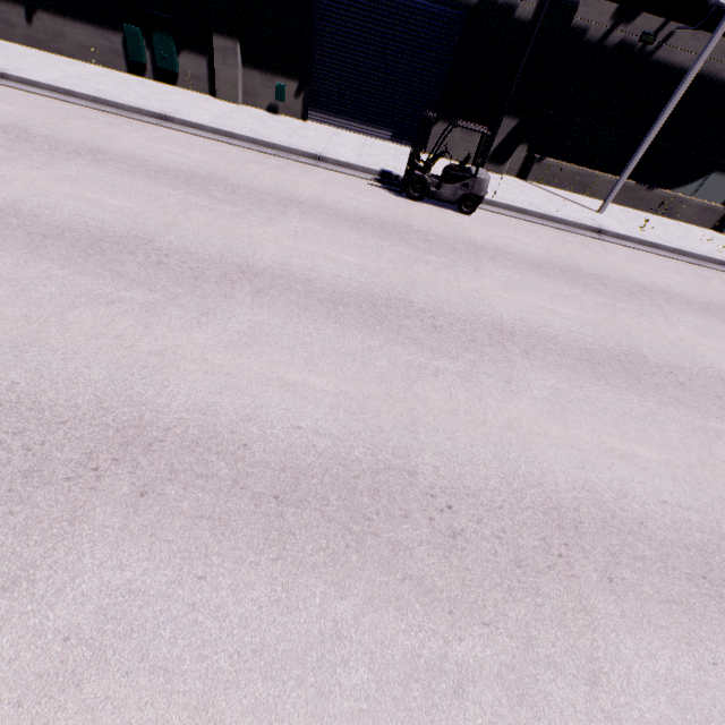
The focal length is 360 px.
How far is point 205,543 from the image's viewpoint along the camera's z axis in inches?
133

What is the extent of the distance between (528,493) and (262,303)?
4.87 metres

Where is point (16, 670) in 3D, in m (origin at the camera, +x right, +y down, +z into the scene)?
(-2.45, 2.18, 2.57)

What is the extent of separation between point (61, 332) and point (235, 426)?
9.05 feet

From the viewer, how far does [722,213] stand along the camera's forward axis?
51.1ft

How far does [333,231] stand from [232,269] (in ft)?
9.72

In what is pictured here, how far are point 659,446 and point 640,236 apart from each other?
35.0ft

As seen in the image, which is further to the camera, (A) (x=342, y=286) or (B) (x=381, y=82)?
(B) (x=381, y=82)

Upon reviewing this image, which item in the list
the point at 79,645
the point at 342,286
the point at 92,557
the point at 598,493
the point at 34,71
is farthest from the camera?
the point at 34,71

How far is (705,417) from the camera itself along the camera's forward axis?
6445mm

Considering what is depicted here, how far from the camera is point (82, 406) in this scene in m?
4.11

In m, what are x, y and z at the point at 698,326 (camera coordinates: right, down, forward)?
(8.46, -0.90, 9.13)

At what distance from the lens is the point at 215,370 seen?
16.0ft

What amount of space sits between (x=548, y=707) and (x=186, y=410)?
454 centimetres

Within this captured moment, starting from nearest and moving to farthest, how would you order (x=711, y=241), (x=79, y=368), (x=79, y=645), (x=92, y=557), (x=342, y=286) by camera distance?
(x=79, y=645) < (x=92, y=557) < (x=79, y=368) < (x=342, y=286) < (x=711, y=241)

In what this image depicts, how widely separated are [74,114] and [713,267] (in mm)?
21263

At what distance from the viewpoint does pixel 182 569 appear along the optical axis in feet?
10.5

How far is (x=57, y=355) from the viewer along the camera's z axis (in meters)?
4.53

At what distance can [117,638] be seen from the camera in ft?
9.18

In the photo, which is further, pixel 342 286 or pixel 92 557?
pixel 342 286

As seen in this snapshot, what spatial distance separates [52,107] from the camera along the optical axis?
34.9 feet

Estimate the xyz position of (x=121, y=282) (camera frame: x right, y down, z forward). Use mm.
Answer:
(-3821, -1268, 5754)

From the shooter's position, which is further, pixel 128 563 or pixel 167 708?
pixel 128 563
